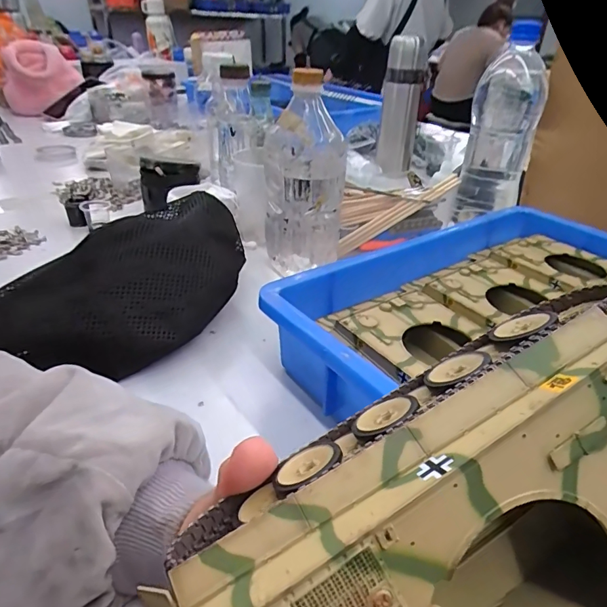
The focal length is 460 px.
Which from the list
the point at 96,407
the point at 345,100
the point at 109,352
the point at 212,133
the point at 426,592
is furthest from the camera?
the point at 345,100

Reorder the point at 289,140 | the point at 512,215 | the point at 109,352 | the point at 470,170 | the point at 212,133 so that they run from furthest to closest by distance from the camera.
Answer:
the point at 212,133, the point at 470,170, the point at 512,215, the point at 289,140, the point at 109,352

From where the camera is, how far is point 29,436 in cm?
21.6

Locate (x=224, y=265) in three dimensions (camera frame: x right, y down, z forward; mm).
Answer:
(-74, -36, 423)

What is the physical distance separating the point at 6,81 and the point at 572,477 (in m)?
1.390

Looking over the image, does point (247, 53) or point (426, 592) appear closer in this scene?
point (426, 592)

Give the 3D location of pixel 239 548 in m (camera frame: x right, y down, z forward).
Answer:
(-0.016, 0.060, 0.113)

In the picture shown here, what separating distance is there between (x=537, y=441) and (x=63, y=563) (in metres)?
0.191

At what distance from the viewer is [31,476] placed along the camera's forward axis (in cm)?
20.3

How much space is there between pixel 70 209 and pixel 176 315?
0.324 meters

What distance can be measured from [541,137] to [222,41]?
2.106 metres

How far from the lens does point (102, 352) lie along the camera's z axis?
1.137 feet

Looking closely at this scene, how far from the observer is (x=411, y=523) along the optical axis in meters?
0.107

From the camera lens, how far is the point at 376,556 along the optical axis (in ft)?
0.339

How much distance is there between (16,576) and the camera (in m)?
0.196

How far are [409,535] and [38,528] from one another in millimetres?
176

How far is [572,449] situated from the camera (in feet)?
0.382

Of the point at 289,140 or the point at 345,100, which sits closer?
the point at 289,140

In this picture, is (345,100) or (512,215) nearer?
(512,215)

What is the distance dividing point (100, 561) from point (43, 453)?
0.054 m

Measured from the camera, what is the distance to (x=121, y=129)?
891 millimetres

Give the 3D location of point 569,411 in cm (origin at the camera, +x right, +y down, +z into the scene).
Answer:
(7.0, 2.8, 11.9)

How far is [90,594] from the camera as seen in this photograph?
191 mm
